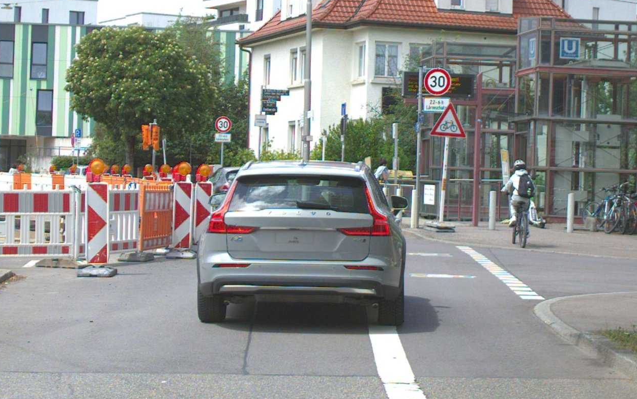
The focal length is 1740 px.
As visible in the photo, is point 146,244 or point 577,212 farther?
point 577,212

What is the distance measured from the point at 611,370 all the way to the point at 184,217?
1461cm

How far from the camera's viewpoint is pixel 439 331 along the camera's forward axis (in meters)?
15.5

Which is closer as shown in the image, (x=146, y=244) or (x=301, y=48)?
(x=146, y=244)

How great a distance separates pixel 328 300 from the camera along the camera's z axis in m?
14.6

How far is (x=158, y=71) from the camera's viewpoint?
7271 centimetres

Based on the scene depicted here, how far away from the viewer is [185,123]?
7330 centimetres

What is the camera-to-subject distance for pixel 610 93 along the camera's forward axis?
42535 mm

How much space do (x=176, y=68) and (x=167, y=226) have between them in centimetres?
4690

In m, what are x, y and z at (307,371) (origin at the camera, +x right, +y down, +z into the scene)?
(-0.08, 1.21, 12.39)

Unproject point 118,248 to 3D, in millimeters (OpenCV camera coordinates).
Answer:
(-2550, 623, 22140)

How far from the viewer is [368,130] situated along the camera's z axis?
201 feet

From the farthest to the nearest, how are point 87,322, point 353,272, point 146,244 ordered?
1. point 146,244
2. point 87,322
3. point 353,272

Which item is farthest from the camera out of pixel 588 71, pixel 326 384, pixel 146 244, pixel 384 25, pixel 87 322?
pixel 384 25

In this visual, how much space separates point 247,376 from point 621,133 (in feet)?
103

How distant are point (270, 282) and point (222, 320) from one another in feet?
3.29

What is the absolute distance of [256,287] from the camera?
14.5 metres

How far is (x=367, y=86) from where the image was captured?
72648mm

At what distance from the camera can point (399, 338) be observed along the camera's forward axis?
14.9 m

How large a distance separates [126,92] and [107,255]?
51.1 meters

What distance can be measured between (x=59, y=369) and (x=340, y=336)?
335 centimetres

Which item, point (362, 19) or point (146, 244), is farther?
point (362, 19)

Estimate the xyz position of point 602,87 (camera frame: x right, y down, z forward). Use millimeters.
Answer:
(6875, -2681, 42469)
